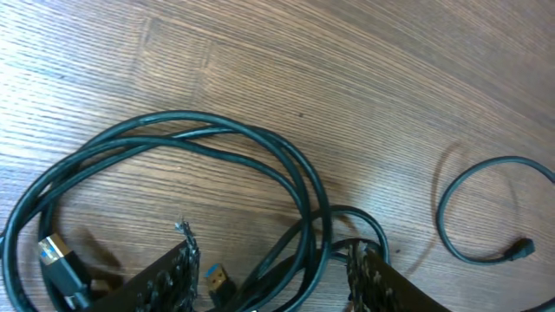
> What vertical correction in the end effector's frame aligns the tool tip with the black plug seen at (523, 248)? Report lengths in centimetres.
Down 15 cm.
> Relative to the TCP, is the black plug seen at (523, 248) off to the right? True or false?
True
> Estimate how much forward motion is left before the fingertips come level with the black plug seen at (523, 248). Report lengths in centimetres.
Approx. 16 cm.
